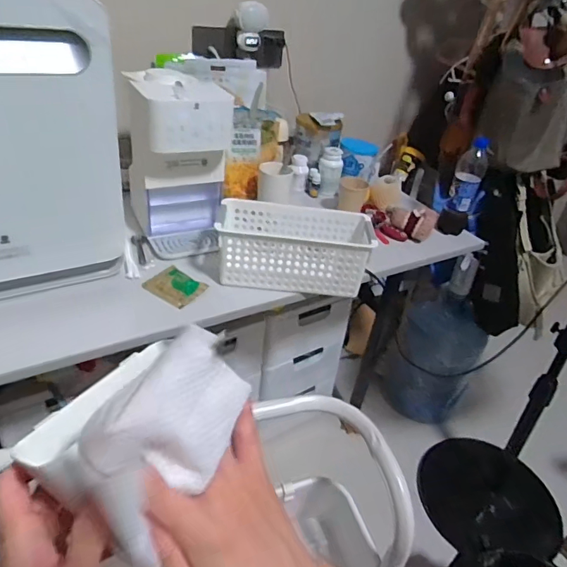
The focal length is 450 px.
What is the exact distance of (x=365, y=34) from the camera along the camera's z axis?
4.358 ft

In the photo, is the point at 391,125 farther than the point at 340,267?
Yes

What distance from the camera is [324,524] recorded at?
0.538 metres

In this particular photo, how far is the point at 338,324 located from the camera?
1.267 meters

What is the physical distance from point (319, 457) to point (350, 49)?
1.187 meters

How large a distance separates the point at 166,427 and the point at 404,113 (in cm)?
144.7

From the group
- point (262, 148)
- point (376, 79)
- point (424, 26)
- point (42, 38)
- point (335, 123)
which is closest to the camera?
point (42, 38)

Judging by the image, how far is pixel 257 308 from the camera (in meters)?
0.814

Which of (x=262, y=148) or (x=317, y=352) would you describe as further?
(x=317, y=352)

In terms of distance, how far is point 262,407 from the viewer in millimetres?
477

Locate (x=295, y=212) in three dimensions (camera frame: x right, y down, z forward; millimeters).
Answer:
(24, -136, 854)

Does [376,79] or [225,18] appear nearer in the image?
[225,18]

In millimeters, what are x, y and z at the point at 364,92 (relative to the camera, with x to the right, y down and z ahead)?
(264, -622, 1434)

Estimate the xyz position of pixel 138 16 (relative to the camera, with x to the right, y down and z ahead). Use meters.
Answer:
(-0.321, -0.595, 0.980)

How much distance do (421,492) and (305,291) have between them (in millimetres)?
941

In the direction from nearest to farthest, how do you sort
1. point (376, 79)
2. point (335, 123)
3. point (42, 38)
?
1. point (42, 38)
2. point (335, 123)
3. point (376, 79)

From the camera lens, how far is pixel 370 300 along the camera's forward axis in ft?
4.350

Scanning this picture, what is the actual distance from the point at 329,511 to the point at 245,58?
0.976m

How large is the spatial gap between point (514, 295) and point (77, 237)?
3.778 feet

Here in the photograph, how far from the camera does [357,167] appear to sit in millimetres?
1138

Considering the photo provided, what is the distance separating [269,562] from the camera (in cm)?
26.8

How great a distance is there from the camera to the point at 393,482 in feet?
1.366

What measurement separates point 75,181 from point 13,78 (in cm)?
15.1
